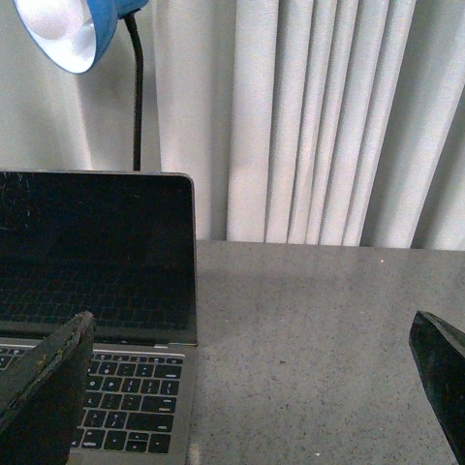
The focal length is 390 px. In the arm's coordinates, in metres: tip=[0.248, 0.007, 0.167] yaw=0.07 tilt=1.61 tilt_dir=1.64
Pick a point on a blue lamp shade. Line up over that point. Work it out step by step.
Blue lamp shade: pixel (83, 28)
Going straight down, the gripper lands: below the picture
Error right in the picture ≈ -0.131 m
Error up in the picture ≈ 0.330 m
Picture right, in the arm's axes = (cos(yaw), sin(yaw)) = (cos(0.07), sin(0.07)) = (0.998, 0.070)
Picture up, in the arm's axes = (-sin(yaw), cos(yaw)) = (-0.070, 0.998)
Move = error right * picture right + error up * picture up = -0.131 * (0.998, 0.070) + 0.330 * (-0.070, 0.998) = (-0.154, 0.320) m
Target = tip + move = (0.248, 0.007) + (-0.154, 0.320) = (0.094, 0.327) m
Length of the move = sqrt((-0.154)^2 + 0.320^2) = 0.355 m
Already lined up (within 0.02 m)? 0.355 >= 0.02, so no
